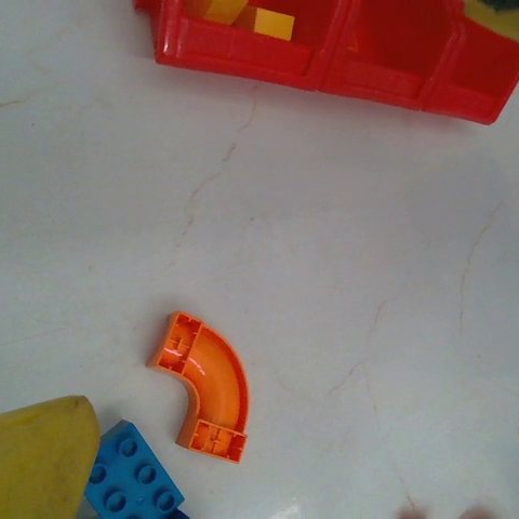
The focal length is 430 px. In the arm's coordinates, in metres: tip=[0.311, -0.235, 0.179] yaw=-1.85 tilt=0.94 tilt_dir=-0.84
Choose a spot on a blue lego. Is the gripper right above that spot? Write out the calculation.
Blue lego: pixel (129, 487)
Spot straight below the gripper: (125, 405)
Gap right in the image ≈ 0.001 m
Gap up in the image ≈ -0.036 m
Image right, in the arm's axes = (cos(yaw), sin(yaw)) = (cos(-1.85), sin(-1.85)) = (-0.276, -0.961)
Image up, in the arm's axes = (-sin(yaw), cos(yaw)) = (0.961, -0.276)
Move = gap right × image right + gap up × image up = 0.001 × (-0.276, -0.961) + (-0.036) × (0.961, -0.276) = (-0.035, 0.009) m
New position = tip + move = (0.311, -0.235) + (-0.035, 0.009) = (0.276, -0.226) m
Length of the move = √((-0.035)² + 0.009²) = 0.036 m
Lined up (within 0.02 m)? 0.036 ≥ 0.02, so no
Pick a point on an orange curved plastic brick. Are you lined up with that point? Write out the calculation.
Orange curved plastic brick: pixel (194, 354)
Spot straight below the gripper: (125, 405)
Gap right in the image ≈ 0.031 m
Gap up in the image ≈ 0.027 m
Image right, in the arm's axes = (cos(yaw), sin(yaw)) = (cos(-1.85), sin(-1.85)) = (-0.276, -0.961)
Image up, in the arm's axes = (-sin(yaw), cos(yaw)) = (0.961, -0.276)
Move = gap right × image right + gap up × image up = 0.031 × (-0.276, -0.961) + 0.027 × (0.961, -0.276) = (0.017, -0.037) m
New position = tip + move = (0.311, -0.235) + (0.017, -0.037) = (0.328, -0.272) m
Length of the move = √(0.017² + (-0.037)²) = 0.041 m
Lined up (within 0.02 m)? 0.041 ≥ 0.02, so no
